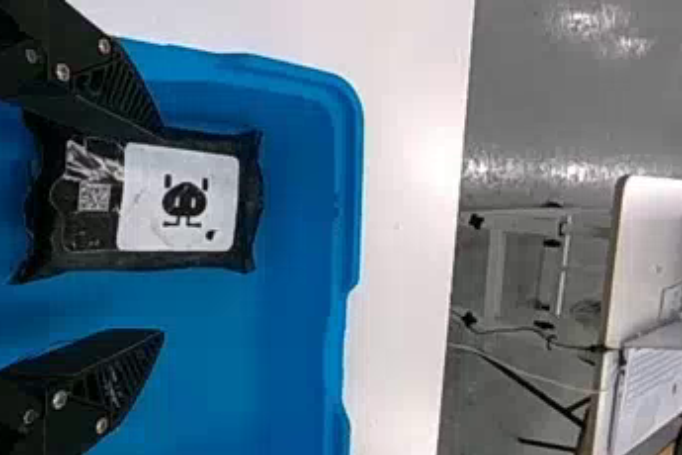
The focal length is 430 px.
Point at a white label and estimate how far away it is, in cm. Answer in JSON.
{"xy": [180, 182], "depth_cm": 22.7}
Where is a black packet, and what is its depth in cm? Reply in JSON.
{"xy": [76, 194], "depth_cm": 19.5}
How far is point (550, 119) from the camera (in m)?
1.923
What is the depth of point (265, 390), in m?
0.303
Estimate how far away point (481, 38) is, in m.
1.604
